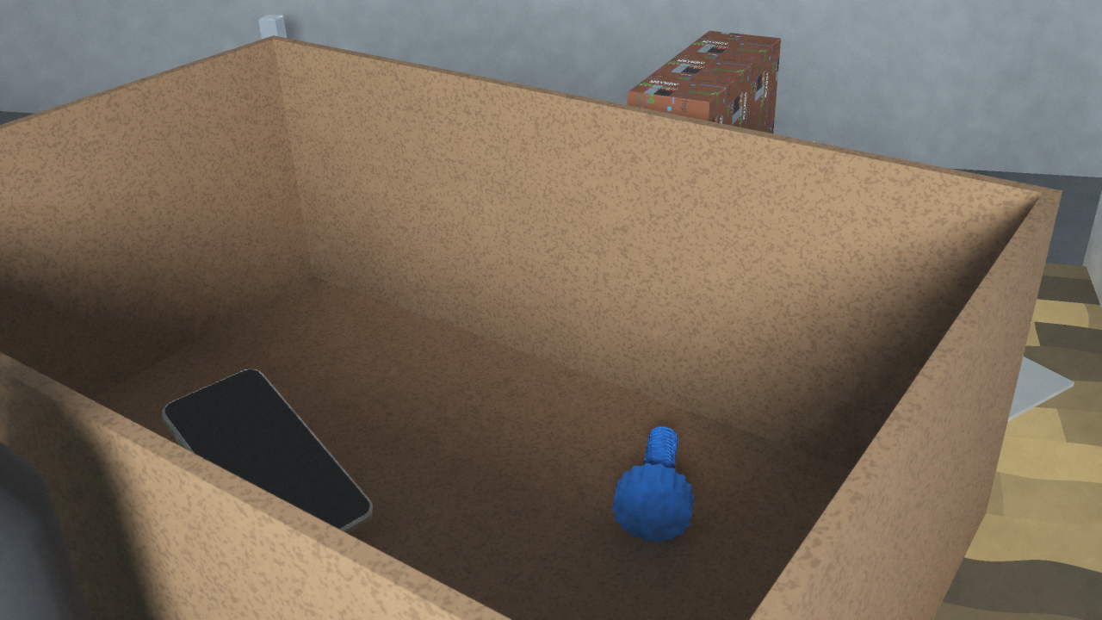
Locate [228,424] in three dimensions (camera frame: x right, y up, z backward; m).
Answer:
(-0.205, -0.073, -0.660)

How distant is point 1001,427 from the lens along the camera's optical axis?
601 millimetres

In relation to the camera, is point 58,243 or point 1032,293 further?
point 58,243

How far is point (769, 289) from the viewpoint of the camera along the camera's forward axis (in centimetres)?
66.5

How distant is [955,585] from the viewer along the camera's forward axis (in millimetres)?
602

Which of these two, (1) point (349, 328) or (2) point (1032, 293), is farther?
(1) point (349, 328)

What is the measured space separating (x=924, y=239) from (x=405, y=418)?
1.234ft

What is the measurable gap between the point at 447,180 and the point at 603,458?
24.5cm

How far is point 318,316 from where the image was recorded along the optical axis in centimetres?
88.4

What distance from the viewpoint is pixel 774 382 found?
0.695 m

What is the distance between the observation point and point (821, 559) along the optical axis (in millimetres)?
318

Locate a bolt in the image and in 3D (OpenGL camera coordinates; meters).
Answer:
(654, 492), at (0.061, -0.108, -0.616)

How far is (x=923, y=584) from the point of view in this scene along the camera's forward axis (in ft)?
1.677

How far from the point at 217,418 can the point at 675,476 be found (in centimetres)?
29.1

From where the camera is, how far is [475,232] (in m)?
0.798

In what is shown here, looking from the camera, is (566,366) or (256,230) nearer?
(566,366)

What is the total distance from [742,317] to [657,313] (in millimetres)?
66

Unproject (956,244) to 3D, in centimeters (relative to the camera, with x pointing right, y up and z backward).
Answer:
(22.6, 3.6, -57.9)
